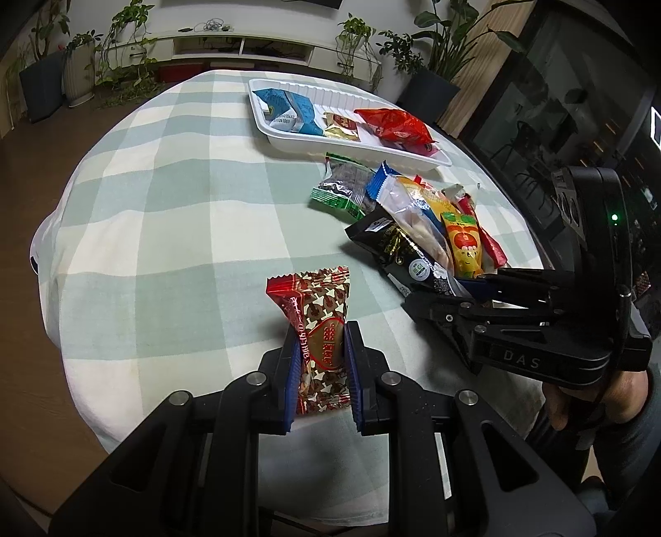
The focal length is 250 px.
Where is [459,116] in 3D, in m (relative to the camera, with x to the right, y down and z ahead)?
(1.368, -1.480, 1.965)

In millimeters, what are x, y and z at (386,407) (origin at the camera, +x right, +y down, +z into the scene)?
(20, 44, 68)

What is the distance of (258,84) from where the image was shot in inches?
11.90

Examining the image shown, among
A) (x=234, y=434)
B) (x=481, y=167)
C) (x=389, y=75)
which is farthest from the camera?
(x=481, y=167)

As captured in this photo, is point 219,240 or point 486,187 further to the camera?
point 486,187

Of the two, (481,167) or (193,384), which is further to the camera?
(481,167)

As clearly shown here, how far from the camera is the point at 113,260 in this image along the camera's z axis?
0.13 m

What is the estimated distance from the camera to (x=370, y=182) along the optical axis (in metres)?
0.23

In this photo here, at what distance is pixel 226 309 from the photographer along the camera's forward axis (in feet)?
0.46

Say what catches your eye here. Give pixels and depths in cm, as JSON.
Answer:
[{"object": "green-edged packet", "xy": [343, 186], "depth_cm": 21.7}, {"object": "gold packet", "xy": [341, 126], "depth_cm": 28.7}, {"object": "white tray", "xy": [289, 145], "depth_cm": 23.6}, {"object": "red-and-brown patterned snack packet", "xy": [318, 302], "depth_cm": 11.7}, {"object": "red bag", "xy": [393, 126], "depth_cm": 31.1}]

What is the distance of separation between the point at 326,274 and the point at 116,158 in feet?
0.78

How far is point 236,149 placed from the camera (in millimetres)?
225

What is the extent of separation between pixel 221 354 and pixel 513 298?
0.660 feet

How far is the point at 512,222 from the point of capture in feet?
1.15

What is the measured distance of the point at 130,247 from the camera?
0.14 m

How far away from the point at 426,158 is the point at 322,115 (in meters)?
0.17

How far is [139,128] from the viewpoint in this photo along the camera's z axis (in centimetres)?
20.8

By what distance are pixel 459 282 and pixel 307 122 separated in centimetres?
22.8
